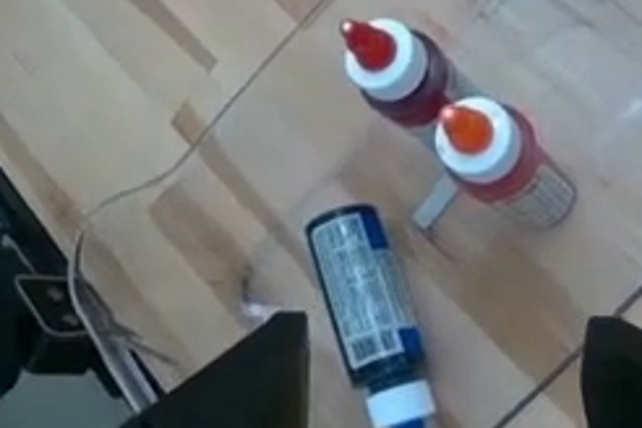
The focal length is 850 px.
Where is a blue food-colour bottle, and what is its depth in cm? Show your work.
Location: (364, 290)
Edge pixels: (344, 356), (419, 334)
Span in pixels = √((419 − 344)² + (356 − 334)²) = 78 px
Real span ≈ 3.3 cm
Depth = focal length × real span ÷ span in pixels = 850 × 3.3 ÷ 78 = 36.0 cm
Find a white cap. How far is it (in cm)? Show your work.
Location: (400, 405)
Edge pixels: (369, 414), (431, 395)
Span in pixels = √((431 − 369)² + (414 − 395)²) = 65 px
Real span ≈ 2.8 cm
Depth = focal length × real span ÷ span in pixels = 850 × 2.8 ÷ 65 = 36.6 cm
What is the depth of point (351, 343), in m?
0.362
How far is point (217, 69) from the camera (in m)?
0.463
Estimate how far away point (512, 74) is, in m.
0.394
